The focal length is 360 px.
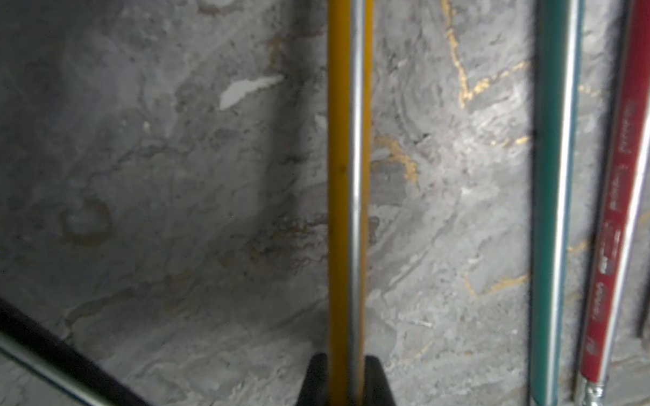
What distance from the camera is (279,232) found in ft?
0.300

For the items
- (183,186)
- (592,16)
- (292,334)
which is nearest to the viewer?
(592,16)

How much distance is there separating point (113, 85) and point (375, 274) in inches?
2.86

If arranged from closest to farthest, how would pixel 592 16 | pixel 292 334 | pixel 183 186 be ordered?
pixel 592 16, pixel 183 186, pixel 292 334

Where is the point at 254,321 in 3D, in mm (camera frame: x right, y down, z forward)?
(-19, 31, 105)

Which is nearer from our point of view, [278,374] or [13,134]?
[13,134]

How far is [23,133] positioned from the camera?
8.3 cm

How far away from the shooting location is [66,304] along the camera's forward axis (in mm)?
105

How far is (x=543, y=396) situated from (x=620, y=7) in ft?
0.330

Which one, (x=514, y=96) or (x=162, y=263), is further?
(x=162, y=263)

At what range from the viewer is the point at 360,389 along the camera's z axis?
2.97 inches

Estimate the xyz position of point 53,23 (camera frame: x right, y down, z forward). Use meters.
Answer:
(-0.052, -0.033, 0.072)

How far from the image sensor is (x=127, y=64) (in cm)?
7.5

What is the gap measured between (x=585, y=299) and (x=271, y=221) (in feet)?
0.294

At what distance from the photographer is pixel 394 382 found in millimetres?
116

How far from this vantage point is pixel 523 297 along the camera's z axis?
0.325 feet

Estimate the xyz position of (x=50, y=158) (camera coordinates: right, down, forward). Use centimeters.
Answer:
(-6.1, -1.0, 8.5)

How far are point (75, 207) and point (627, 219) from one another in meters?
0.130

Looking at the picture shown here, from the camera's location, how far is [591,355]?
101mm

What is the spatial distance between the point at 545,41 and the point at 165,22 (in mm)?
75

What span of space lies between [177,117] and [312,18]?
0.035 metres

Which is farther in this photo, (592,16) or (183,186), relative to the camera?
(183,186)

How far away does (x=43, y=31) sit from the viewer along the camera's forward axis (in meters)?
0.073
